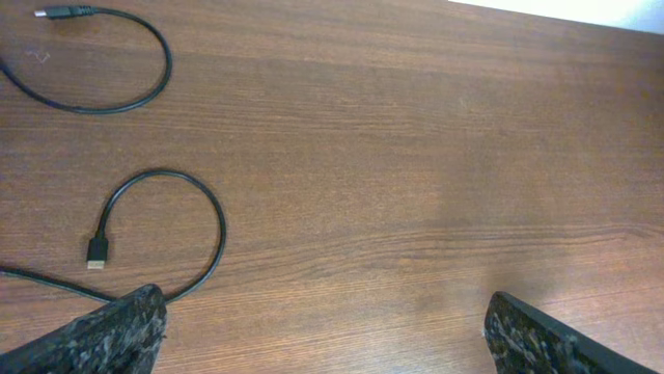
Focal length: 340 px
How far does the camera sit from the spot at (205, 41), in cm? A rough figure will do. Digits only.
41

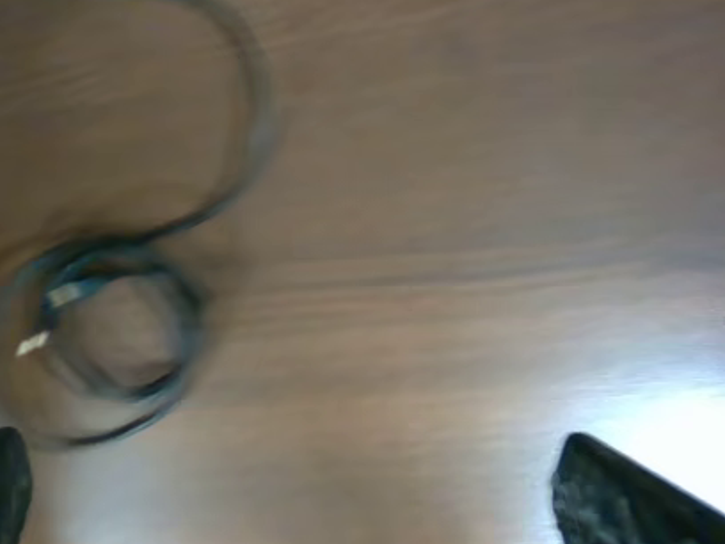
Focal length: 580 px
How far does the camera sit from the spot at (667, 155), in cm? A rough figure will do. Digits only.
37

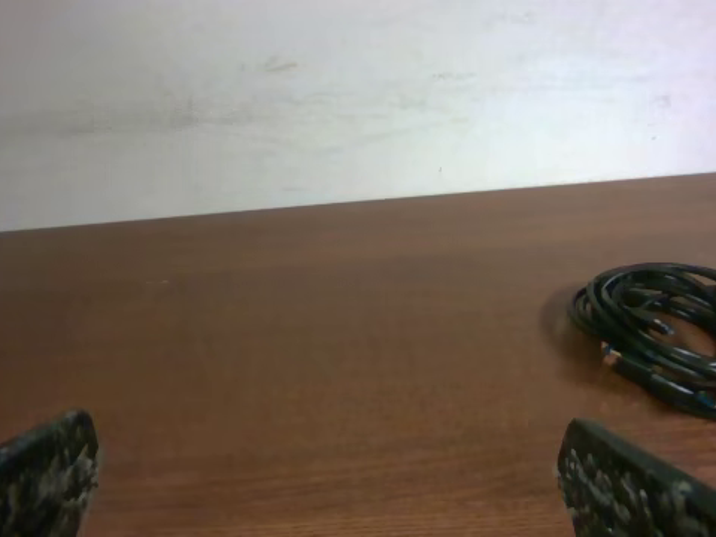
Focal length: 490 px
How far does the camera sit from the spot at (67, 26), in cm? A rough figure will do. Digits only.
50

